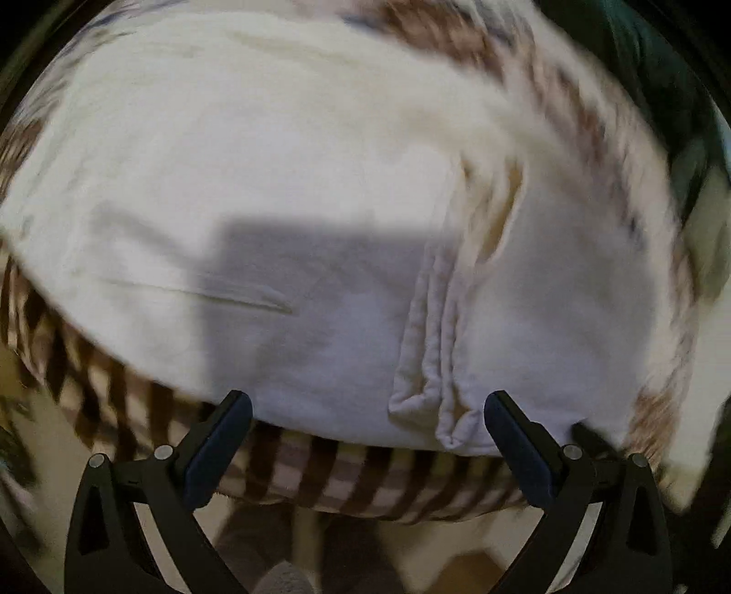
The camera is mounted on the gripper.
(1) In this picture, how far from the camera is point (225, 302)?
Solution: 0.125 m
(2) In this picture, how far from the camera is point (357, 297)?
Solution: 0.144 m
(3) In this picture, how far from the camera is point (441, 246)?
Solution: 0.153 m
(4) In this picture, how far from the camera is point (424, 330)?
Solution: 0.148 m
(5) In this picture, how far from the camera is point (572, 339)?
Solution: 0.176 m
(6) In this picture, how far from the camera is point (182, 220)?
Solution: 0.121 m
